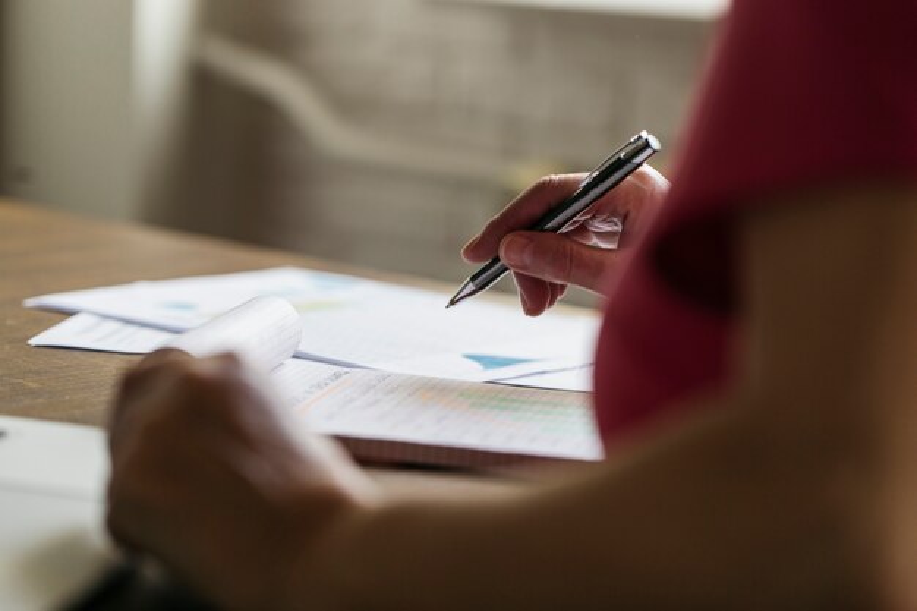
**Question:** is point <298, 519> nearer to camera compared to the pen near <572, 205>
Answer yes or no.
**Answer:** yes

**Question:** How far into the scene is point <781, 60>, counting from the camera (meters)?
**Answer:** 0.704 m

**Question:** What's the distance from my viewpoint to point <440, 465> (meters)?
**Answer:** 0.908 m

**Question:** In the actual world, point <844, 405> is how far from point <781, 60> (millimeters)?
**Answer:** 114 mm

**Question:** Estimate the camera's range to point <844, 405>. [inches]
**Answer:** 26.4 in

